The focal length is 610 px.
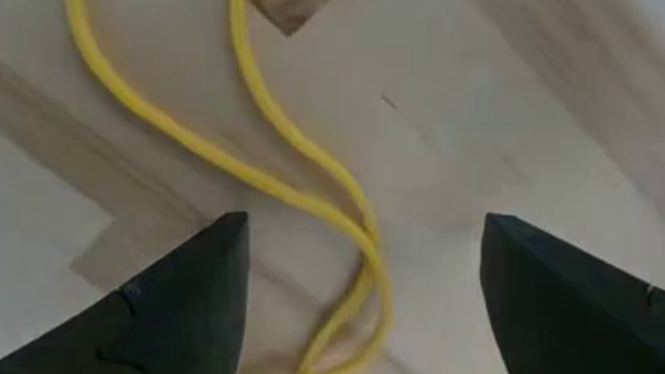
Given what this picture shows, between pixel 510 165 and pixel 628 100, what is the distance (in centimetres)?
2.3

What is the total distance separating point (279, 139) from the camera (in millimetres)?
102

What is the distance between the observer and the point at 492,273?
10.4cm

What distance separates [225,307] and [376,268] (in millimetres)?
36

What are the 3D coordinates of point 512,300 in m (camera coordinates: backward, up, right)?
(-0.095, -0.017, 0.027)

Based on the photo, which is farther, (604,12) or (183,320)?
(604,12)

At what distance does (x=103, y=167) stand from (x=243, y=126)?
25 millimetres

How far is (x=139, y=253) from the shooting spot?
110 mm

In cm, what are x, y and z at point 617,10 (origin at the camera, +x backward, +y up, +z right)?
(-9.8, 2.9, 4.6)

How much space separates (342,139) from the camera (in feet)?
0.339

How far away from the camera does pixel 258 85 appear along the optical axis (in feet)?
0.318

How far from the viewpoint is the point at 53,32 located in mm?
92

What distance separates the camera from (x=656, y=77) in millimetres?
103

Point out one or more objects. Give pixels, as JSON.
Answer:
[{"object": "yellow rubber band", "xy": [230, 109]}]

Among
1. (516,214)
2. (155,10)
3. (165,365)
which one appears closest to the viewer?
(165,365)

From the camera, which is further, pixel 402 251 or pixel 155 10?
pixel 402 251

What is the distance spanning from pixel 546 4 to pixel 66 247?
9.2cm

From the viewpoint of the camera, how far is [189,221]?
10.8 cm
